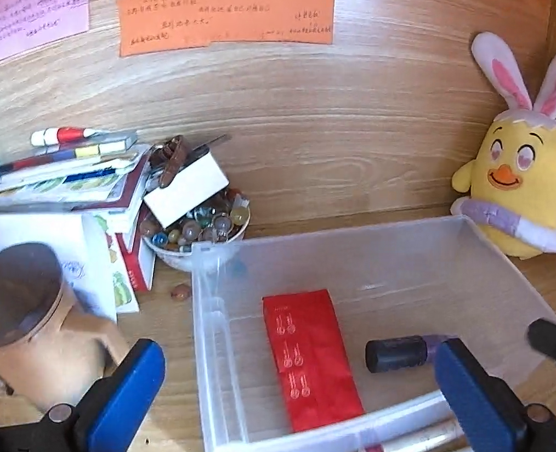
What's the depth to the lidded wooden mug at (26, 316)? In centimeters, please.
14.8 cm

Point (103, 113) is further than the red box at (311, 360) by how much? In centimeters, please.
6.5 cm

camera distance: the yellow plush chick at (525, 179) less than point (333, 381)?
no

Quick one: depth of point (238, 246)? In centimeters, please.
25.9 cm

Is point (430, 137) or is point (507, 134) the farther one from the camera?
point (430, 137)

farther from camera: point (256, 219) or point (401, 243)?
point (256, 219)

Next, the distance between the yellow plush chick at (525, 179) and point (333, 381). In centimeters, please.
28.8 cm

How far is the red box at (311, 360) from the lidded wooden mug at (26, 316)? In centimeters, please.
19.7 cm

